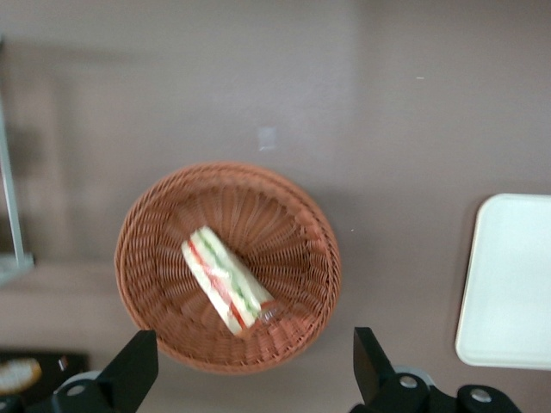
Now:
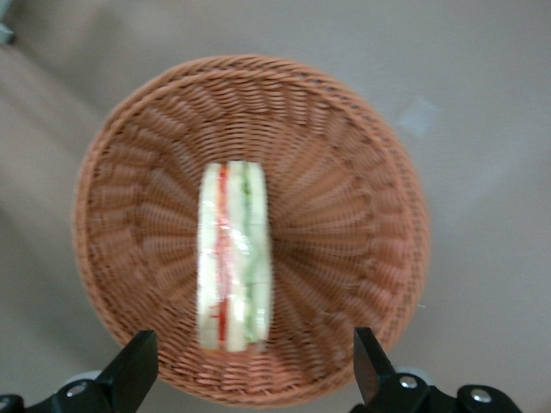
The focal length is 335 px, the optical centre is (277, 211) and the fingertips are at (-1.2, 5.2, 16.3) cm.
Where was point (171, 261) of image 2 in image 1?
[189, 297]
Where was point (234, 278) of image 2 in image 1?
[229, 292]
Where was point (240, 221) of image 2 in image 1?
[214, 263]
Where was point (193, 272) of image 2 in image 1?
[206, 299]
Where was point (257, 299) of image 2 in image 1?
[246, 294]
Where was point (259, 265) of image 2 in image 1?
[237, 277]
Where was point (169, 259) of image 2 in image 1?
[186, 296]
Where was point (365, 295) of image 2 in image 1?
[314, 277]
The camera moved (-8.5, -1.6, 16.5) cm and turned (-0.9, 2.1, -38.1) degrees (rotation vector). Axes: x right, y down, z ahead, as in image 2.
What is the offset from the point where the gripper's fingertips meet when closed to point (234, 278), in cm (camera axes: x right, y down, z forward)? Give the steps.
Same point in image 1: (229, 292)
Lens distortion: small
Corrected for the turn = (229, 292) rotated by (0.9, -2.1, 38.1) degrees = (179, 236)
Shift in x = 179 − 234 = -55 px
Pixels from centre = 179 − 277 = -98 px
Depth = (focal length × move right − pixels from centre × move ahead) ÷ shift = (335 × (-8.5) − (-98) × 16.5) ÷ (-55) = (-2847.5 − (-1617)) ÷ (-55) = -1230.5 ÷ (-55) = 22.4 cm
Right of the camera = (x − centre x) × depth ÷ focal length = (234 − 277) × 22.4 ÷ 335 = -2.9 cm
Down from the camera = (y − centre y) × depth ÷ focal length = (278 − 211) × 22.4 ÷ 335 = 4.5 cm
From the fingertips = (right, down, depth) − fingertips = (-2.9, 4.5, 22.4) − (-1.2, 5.2, 16.3) = (-1.7, -0.7, 6.1) cm
Between the fingers? no
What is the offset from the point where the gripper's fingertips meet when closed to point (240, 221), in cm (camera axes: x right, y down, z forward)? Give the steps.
Same point in image 1: (214, 263)
Lens distortion: small
Corrected for the turn = (214, 263) rotated by (0.9, -2.1, 38.1) degrees = (185, 204)
Shift in x = 185 − 240 = -55 px
Pixels from centre = 185 − 277 = -92 px
Depth = (focal length × move right − pixels from centre × move ahead) ÷ shift = (335 × (-8.5) − (-92) × 16.5) ÷ (-55) = (-2847.5 − (-1518)) ÷ (-55) = -1329.5 ÷ (-55) = 24.2 cm
Right of the camera = (x − centre x) × depth ÷ focal length = (240 − 277) × 24.2 ÷ 335 = -2.7 cm
Down from the camera = (y − centre y) × depth ÷ focal length = (221 − 211) × 24.2 ÷ 335 = 0.7 cm
From the fingertips = (right, down, depth) − fingertips = (-2.7, 0.7, 24.2) − (-1.2, 5.2, 16.3) = (-1.5, -4.5, 7.9) cm
Between the fingers? no
